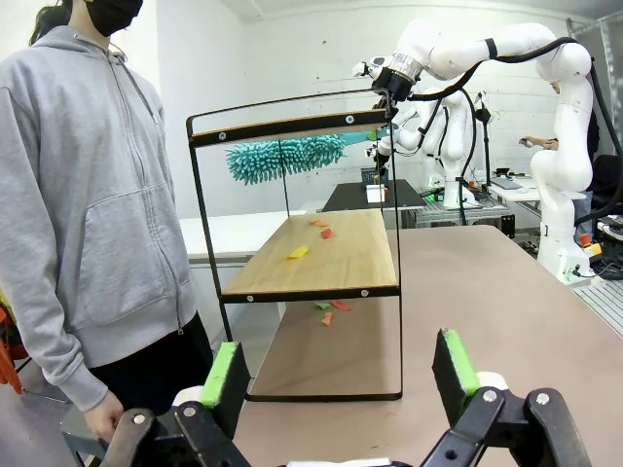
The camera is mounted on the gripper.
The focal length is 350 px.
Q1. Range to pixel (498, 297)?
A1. Maybe 0.619 m.

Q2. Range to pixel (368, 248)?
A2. Maybe 0.487 m.

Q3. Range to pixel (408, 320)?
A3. Maybe 0.592 m.

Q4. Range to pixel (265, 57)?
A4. Maybe 3.426 m.

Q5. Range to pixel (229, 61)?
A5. Maybe 2.899 m.

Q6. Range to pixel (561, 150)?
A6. Maybe 0.799 m.

